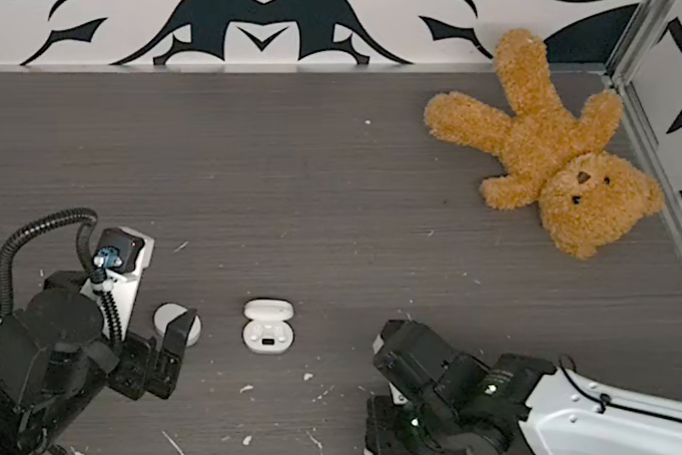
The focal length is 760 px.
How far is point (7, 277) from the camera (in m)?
0.510
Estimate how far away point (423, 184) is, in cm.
109.8
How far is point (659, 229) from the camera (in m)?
1.061
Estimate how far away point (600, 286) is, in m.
1.003
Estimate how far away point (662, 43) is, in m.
1.197
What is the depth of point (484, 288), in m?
1.004
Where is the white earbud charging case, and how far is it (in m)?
(267, 330), 0.938 m
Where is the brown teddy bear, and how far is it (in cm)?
(591, 203), 98.3 cm
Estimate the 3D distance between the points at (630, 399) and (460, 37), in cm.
78.6
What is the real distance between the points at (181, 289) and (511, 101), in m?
0.539
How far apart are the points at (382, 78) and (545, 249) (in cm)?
39.1
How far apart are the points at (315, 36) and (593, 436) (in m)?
0.807
